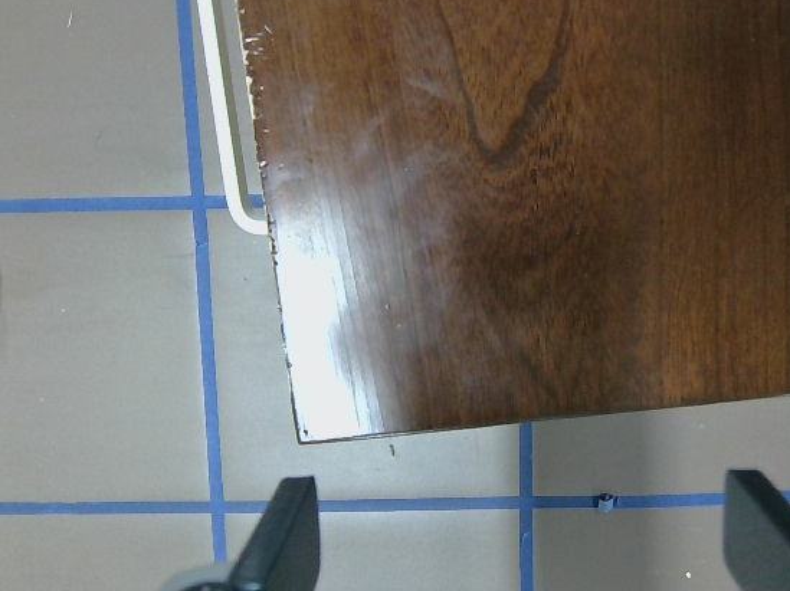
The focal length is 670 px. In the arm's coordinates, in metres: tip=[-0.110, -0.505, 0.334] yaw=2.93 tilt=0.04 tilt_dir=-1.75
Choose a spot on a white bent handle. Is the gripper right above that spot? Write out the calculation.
White bent handle: at (219, 72)
Going straight down, the gripper lands at: (495, 360)
Gap right in the image ≈ -0.136 m
Gap up in the image ≈ 0.137 m
Image right, in the arm's axes = (cos(yaw), sin(yaw)) = (cos(2.93), sin(2.93)) = (-0.978, 0.210)
Image up, in the arm's axes = (-sin(yaw), cos(yaw)) = (-0.210, -0.978)
Move = gap right * image right + gap up * image up = -0.136 * (-0.978, 0.210) + 0.137 * (-0.210, -0.978) = (0.104, -0.163) m
New position = tip + move = (-0.110, -0.505) + (0.104, -0.163) = (-0.006, -0.668) m
Length of the move = sqrt(0.104^2 + (-0.163)^2) = 0.193 m
Lined up (within 0.02 m)? 0.193 >= 0.02, so no
